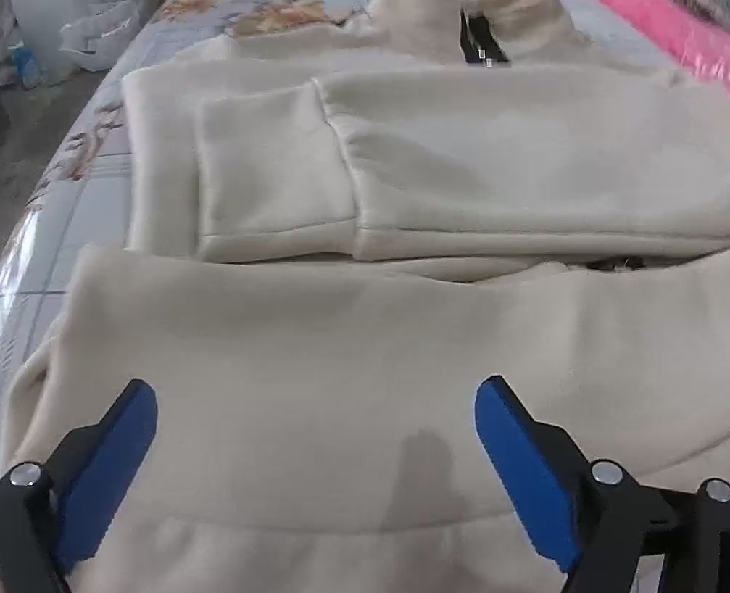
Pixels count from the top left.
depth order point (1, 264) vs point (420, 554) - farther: point (1, 264)
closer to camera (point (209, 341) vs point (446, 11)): point (209, 341)
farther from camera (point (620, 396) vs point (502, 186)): point (502, 186)
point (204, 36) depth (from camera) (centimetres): 32
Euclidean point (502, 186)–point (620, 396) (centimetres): 11
